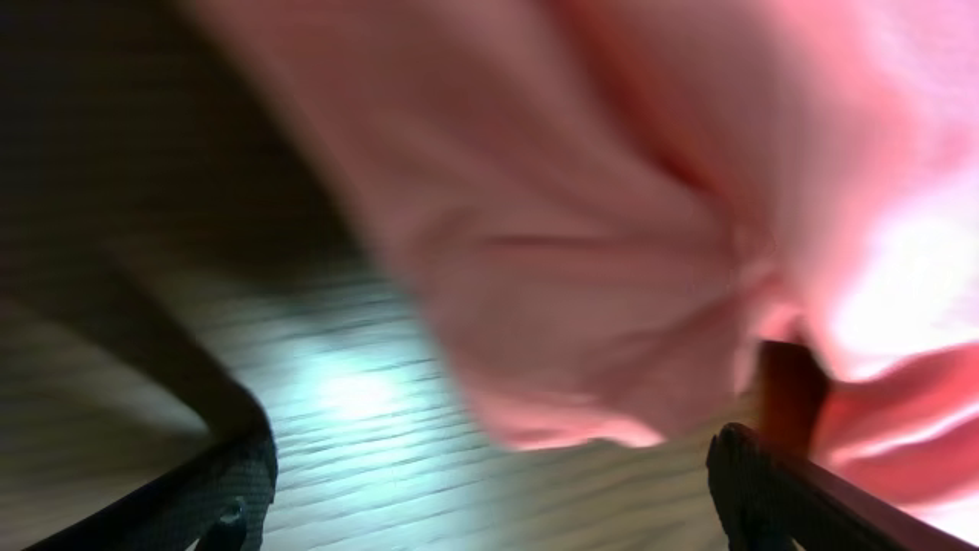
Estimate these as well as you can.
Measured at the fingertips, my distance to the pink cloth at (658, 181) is 6.3 cm.
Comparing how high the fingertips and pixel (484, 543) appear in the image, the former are higher.
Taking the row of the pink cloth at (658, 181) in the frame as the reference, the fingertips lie below it.
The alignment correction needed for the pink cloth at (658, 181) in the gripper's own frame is 3.4 cm to the right and 4.6 cm up.
